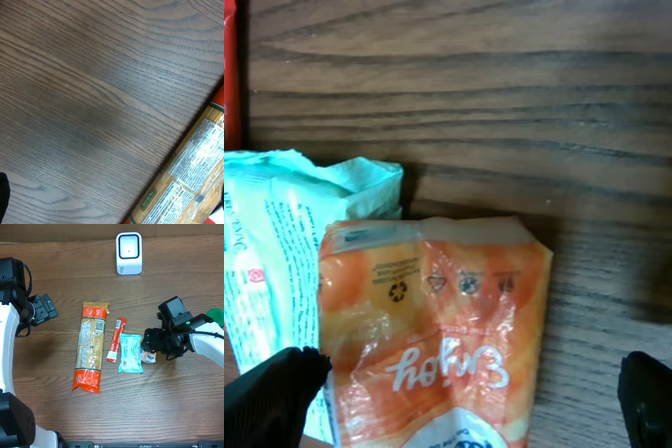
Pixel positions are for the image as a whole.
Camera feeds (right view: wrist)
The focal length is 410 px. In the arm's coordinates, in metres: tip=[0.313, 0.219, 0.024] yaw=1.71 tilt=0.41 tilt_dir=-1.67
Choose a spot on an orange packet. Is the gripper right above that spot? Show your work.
Orange packet: pixel (436, 336)
Going straight down, the gripper lands at: (471, 364)
Error right in the picture ~ -0.008 m
Error up in the picture ~ 0.007 m
Picture right, in the arm's axes = (cos(yaw), sin(yaw)) = (cos(1.71), sin(1.71)) = (-0.139, 0.990)
Picture up, in the arm's axes = (-sin(yaw), cos(yaw)) = (-0.990, -0.139)
Move = error right * picture right + error up * picture up = -0.008 * (-0.139, 0.990) + 0.007 * (-0.990, -0.139) = (-0.006, -0.009) m
Goal = tip + move = (0.313, 0.219) + (-0.006, -0.009) = (0.307, 0.210) m
Length of the move = sqrt((-0.006)**2 + (-0.009)**2) = 0.011 m
Lined up (within 0.02 m)? 0.011 < 0.02, so yes
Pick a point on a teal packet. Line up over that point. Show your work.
Teal packet: pixel (259, 237)
Going straight down, the gripper lands at: (471, 364)
Error right in the picture ~ -0.073 m
Error up in the picture ~ 0.019 m
Picture right, in the arm's axes = (cos(yaw), sin(yaw)) = (cos(1.71), sin(1.71)) = (-0.139, 0.990)
Picture up, in the arm's axes = (-sin(yaw), cos(yaw)) = (-0.990, -0.139)
Move = error right * picture right + error up * picture up = -0.073 * (-0.139, 0.990) + 0.019 * (-0.990, -0.139) = (-0.009, -0.075) m
Goal = tip + move = (0.313, 0.219) + (-0.009, -0.075) = (0.304, 0.144) m
Length of the move = sqrt((-0.009)**2 + (-0.075)**2) = 0.076 m
Lined up already (within 0.02 m)? 0.076 >= 0.02, so no
